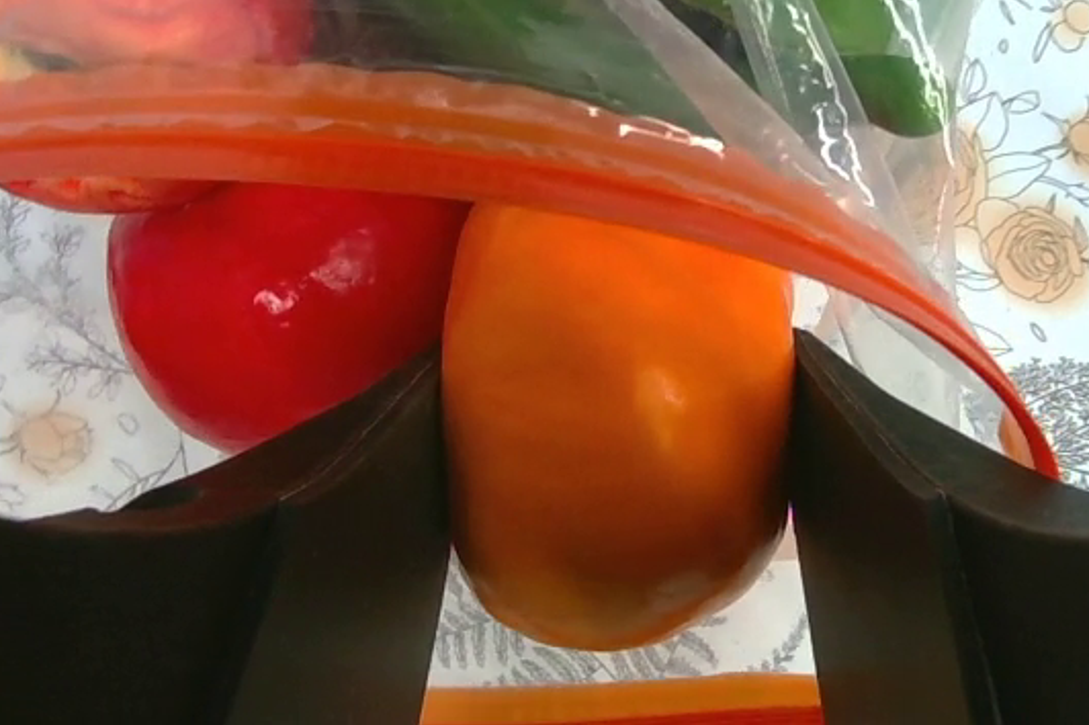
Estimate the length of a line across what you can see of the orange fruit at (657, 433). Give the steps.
Actual size ≈ 5.0 cm
Endpoints: (445, 421), (784, 441)
Size in the image = √((784 - 445)² + (441 - 421)²) = 340 px
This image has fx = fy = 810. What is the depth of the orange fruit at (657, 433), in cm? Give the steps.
Depth = focal length · actual size / size in the image = 810 · 5.0 / 340 = 11.9 cm
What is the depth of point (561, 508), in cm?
10.6
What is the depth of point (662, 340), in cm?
11.2
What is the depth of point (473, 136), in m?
0.103
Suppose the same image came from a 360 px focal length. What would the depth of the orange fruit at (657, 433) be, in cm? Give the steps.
Depth = focal length · actual size / size in the image = 360 · 5.0 / 340 = 5.3 cm
